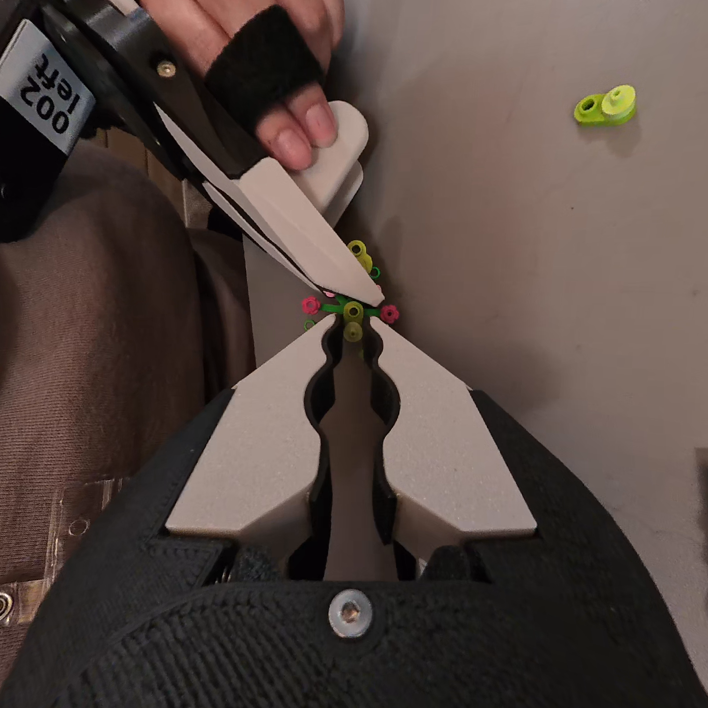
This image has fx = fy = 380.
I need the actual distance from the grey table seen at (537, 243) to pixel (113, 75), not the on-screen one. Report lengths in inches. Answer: 6.0 in.
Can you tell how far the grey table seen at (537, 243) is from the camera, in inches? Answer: 4.9 in.
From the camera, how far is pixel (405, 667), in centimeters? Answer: 4.6 cm.
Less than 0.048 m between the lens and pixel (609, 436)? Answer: No.
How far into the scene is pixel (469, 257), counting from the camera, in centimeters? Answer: 14.0 cm.
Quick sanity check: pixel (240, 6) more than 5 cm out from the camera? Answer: Yes.
